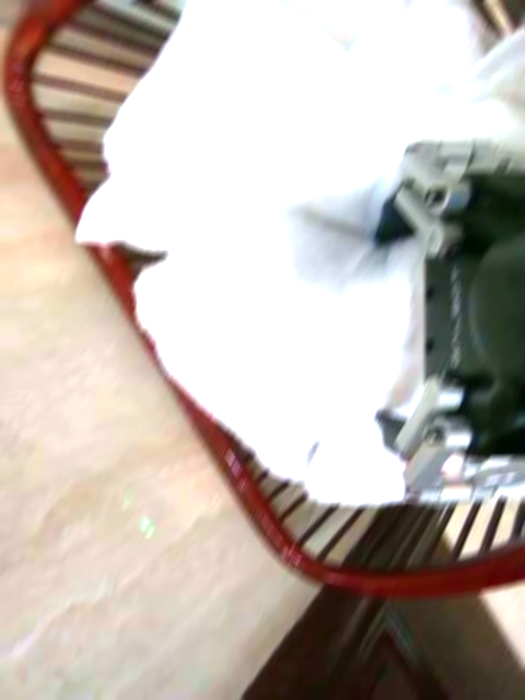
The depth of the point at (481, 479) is 144 mm.
